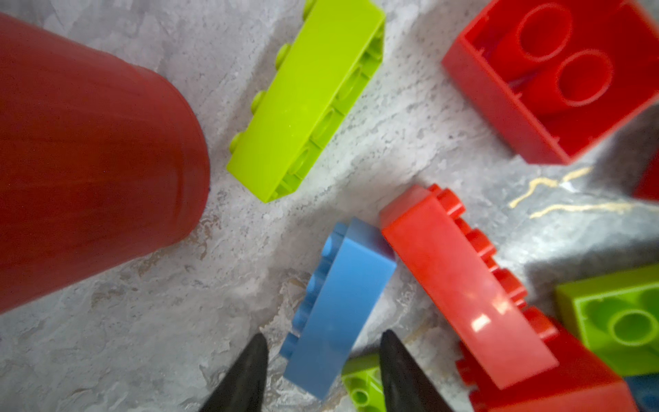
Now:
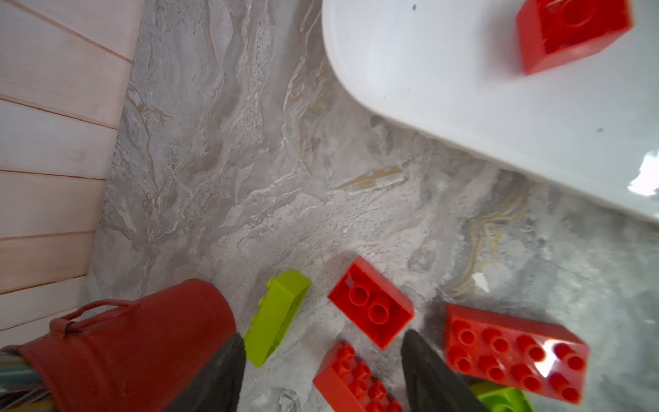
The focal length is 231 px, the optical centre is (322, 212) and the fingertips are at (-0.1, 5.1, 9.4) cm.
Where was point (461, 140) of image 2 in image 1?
out of view
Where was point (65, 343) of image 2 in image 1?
out of view
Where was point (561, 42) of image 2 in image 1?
out of view
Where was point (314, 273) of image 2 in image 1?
[391, 43]
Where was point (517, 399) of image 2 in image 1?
out of view
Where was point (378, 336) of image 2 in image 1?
[566, 133]
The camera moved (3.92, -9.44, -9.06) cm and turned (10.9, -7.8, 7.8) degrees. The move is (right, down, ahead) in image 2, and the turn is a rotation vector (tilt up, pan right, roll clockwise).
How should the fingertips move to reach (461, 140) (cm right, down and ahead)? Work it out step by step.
Match in image 1: out of view, so can't triangulate
Estimated depth ~ 9.1 cm
Right of the camera = (x - centre x) * depth / focal length = (461 - 322) * 9.1 / 231 = 5.5 cm
Down from the camera = (y - centre y) * depth / focal length = (140 - 212) * 9.1 / 231 = -2.8 cm
From the fingertips = (right, down, depth) - fingertips = (5.5, -2.8, 9.1) - (-0.1, 5.1, 9.4) = (5.6, -7.9, -0.3) cm
Is that point where the fingertips would close? no
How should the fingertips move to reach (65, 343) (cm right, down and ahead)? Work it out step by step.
Match in image 1: out of view, so can't triangulate
Estimated depth ~ 12.8 cm
Right of the camera ~ -14.4 cm
Down from the camera ~ 6.8 cm
From the fingertips = (right, down, depth) - fingertips = (-14.4, 6.8, 12.8) - (-0.1, 5.1, 9.4) = (-14.3, 1.7, 3.4) cm
Is that point where the fingertips would close? no
